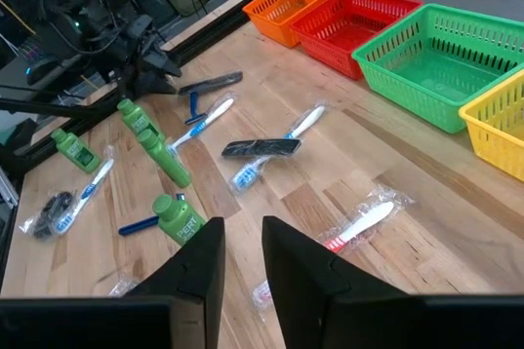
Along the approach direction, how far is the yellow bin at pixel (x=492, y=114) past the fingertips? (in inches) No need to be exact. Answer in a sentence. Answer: Depth-wise, along the approach, the yellow bin at pixel (x=492, y=114) lies in front of the fingers by 7 inches.
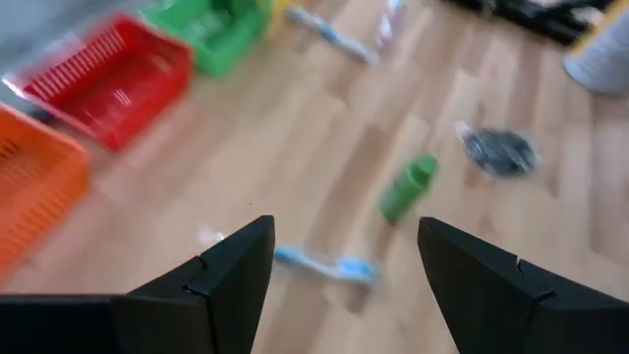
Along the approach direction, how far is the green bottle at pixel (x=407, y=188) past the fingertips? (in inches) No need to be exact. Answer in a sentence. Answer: Depth-wise, along the approach, the green bottle at pixel (x=407, y=188) lies in front of the fingers by 7 inches.
